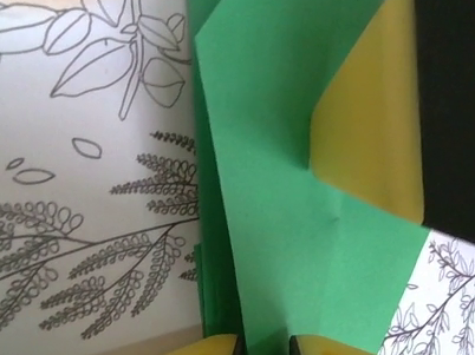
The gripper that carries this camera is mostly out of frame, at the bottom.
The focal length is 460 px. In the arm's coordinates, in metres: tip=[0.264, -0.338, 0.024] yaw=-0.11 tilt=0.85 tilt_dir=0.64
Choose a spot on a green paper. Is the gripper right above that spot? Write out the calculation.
Green paper: pixel (324, 262)
Going straight down, the gripper lands at: (252, 349)
Error right in the image ≈ 0.022 m
Error up in the image ≈ 0.017 m
Image right, in the arm's axes = (cos(yaw), sin(yaw)) = (cos(-0.11), sin(-0.11)) = (0.994, -0.110)
Image up, in the arm's axes = (-sin(yaw), cos(yaw)) = (0.110, 0.994)
Move = error right × image right + error up × image up = 0.022 × (0.994, -0.110) + 0.017 × (0.110, 0.994) = (0.024, 0.014) m
New position = tip + move = (0.264, -0.338) + (0.024, 0.014) = (0.288, -0.324) m
Length of the move = √(0.024² + 0.014²) = 0.028 m
Lined up (within 0.02 m)? 0.028 ≥ 0.02, so no
